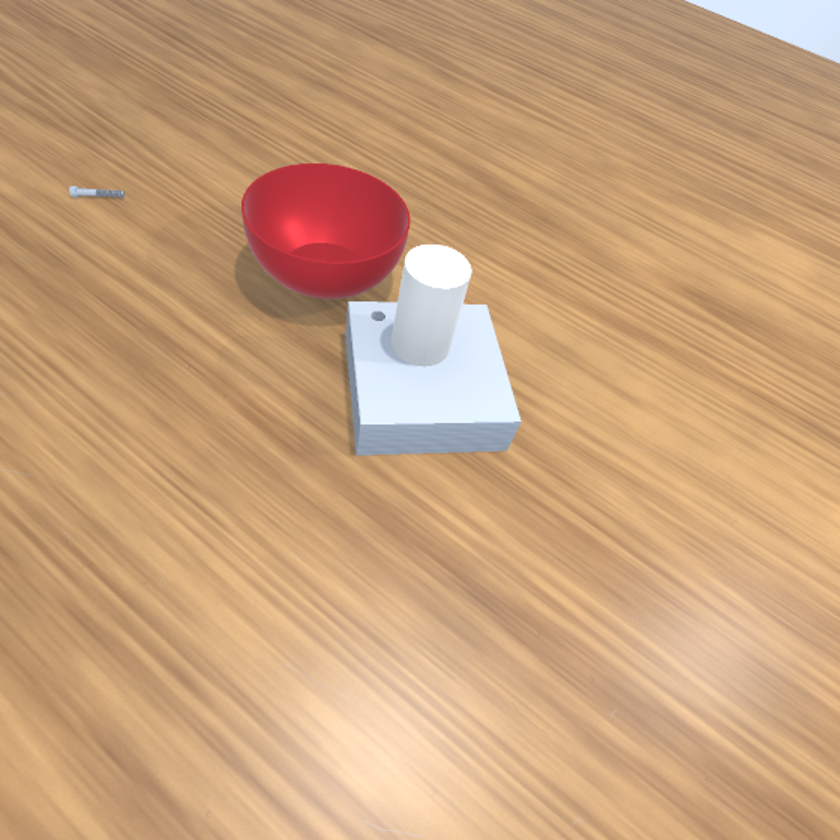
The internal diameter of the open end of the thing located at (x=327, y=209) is 8.4 centimeters.
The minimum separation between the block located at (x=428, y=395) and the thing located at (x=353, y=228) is 0.7 centimeters.
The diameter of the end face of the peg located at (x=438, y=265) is 2.9 centimeters.
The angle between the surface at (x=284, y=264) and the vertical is 5°.
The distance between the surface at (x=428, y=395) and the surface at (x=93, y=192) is 24.3 centimeters.
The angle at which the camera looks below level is 52°.
